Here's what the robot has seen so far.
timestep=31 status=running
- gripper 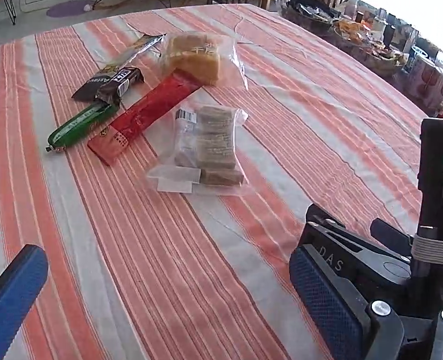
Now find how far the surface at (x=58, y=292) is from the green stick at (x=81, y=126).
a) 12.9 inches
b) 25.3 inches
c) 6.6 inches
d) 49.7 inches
c)
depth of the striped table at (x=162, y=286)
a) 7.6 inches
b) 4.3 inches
a)
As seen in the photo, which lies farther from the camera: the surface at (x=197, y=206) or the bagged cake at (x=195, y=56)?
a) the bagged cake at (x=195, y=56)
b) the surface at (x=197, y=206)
a)
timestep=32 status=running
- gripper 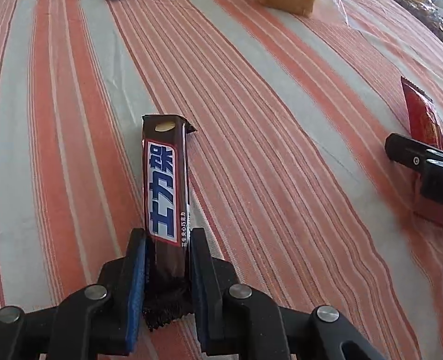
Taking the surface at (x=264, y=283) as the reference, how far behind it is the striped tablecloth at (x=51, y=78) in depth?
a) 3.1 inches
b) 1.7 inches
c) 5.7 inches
b)
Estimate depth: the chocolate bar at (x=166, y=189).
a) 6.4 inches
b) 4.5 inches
b)
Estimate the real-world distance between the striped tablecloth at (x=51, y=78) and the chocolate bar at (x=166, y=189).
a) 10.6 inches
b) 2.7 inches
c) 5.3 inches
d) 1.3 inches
c)
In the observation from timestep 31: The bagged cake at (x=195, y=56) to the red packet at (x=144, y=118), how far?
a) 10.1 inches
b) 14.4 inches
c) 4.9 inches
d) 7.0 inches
c)
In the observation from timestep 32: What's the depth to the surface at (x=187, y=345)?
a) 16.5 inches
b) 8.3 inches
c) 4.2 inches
c)
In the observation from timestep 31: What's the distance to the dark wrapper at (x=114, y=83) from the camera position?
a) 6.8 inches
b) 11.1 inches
b)
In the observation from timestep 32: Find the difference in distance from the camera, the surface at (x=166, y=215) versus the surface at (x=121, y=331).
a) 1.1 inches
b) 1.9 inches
b)
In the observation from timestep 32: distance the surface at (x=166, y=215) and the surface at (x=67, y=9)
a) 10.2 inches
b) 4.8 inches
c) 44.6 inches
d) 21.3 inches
a)
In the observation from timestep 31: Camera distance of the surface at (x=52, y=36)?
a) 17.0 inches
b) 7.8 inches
a)
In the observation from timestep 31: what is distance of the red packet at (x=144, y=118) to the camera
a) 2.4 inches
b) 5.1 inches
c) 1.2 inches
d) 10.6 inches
d)
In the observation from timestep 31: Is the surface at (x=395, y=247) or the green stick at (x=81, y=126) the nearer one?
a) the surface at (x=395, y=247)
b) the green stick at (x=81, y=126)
a)
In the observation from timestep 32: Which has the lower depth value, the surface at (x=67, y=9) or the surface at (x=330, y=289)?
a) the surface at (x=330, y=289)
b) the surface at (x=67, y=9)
a)
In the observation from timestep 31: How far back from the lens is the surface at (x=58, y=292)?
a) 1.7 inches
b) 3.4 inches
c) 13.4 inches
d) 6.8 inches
d)
